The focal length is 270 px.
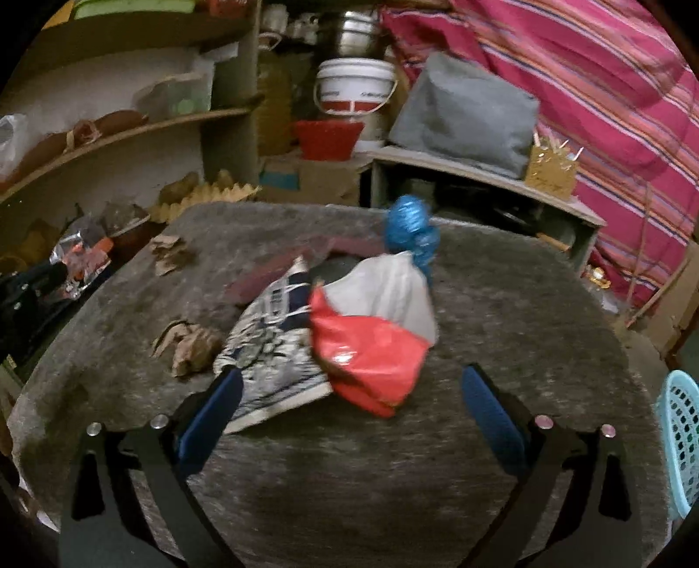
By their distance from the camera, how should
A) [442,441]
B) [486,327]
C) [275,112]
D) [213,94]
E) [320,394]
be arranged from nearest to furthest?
[320,394] < [442,441] < [486,327] < [213,94] < [275,112]

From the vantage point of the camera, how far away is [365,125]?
0.85m

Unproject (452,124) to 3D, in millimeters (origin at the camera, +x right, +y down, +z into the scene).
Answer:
(316, -504, 680)

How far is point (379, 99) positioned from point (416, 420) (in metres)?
0.99

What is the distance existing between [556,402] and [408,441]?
0.14m

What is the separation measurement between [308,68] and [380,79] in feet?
1.04

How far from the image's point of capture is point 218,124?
0.69 m

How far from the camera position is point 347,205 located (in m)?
0.70

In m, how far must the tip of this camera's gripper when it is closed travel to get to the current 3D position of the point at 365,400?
0.05

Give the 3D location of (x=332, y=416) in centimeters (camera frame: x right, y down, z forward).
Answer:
(-1.3, 9.0, 17.1)

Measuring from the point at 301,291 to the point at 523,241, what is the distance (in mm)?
423

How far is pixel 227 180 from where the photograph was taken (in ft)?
2.41

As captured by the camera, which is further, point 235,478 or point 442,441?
point 442,441

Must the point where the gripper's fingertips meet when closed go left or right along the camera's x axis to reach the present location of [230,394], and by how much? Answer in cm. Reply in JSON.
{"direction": "left", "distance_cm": 5.0}

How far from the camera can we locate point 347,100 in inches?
30.92

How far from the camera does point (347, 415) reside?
17.2 cm

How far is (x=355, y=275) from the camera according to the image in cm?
20.9

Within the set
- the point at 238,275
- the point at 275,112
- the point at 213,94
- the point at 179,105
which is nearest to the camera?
the point at 238,275

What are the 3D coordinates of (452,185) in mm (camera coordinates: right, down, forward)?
(346, -346, 825)

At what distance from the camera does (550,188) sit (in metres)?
0.59

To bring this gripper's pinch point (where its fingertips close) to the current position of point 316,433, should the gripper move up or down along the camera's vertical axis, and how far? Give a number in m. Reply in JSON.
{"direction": "down", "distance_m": 0.061}

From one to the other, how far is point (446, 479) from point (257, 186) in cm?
87.0

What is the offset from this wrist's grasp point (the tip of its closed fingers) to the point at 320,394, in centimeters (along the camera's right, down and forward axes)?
(-1.6, 1.7, -0.3)

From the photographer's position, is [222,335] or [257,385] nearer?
[257,385]

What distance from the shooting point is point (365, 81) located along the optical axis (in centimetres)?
73.9

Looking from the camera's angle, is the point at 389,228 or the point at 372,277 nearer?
the point at 372,277

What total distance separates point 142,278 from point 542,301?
1.716 feet
